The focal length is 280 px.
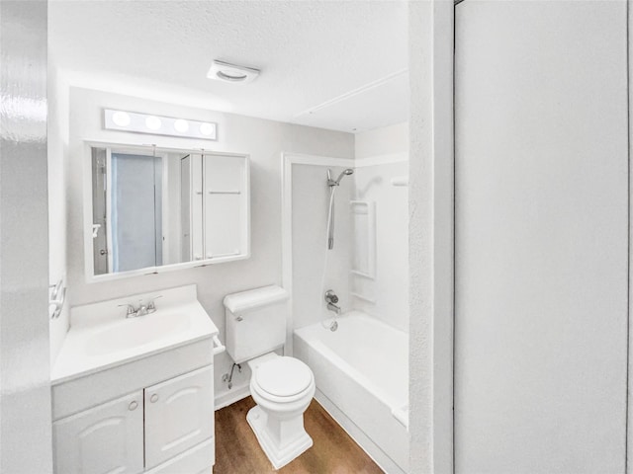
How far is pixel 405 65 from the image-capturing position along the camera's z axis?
1379 mm

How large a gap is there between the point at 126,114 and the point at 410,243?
188 cm

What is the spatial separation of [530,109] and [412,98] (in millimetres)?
260

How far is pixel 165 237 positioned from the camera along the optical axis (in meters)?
1.81

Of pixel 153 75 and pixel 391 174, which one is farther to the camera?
pixel 391 174

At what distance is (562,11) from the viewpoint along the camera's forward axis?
49 centimetres

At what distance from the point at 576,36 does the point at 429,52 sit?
0.27m

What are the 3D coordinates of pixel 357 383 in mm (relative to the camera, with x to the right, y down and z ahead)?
(268, 958, 1825)

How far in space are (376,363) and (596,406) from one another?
2.15m

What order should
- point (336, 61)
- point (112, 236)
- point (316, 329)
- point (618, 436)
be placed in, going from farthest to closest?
point (316, 329) → point (112, 236) → point (336, 61) → point (618, 436)

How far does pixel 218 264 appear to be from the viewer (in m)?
2.09

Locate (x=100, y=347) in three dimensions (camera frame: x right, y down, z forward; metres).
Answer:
(-1.18, 0.60, 1.52)

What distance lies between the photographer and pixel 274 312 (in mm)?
2176

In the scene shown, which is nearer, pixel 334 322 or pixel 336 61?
pixel 336 61

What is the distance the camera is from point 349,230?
284 cm

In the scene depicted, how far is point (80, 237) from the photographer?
1.58 meters

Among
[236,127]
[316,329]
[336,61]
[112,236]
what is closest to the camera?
[336,61]

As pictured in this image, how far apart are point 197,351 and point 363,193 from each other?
1.96 metres

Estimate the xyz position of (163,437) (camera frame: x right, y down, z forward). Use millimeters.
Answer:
(-788, 1038, 1442)

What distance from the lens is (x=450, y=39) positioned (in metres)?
0.64

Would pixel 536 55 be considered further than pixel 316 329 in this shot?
No

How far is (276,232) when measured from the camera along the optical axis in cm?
235

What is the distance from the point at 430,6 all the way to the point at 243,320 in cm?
197
